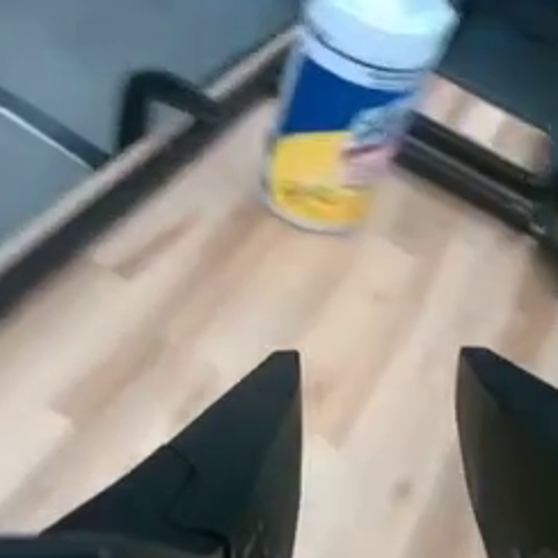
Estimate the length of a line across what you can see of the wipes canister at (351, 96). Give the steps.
Physical size ≈ 10.6 cm
Edge pixels: (286, 67), (409, 123)
Size in the image = √((409 − 286)² + (123 − 67)²) = 135 px
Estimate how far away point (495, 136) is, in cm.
84.5
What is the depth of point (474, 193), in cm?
74.7
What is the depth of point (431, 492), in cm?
51.8
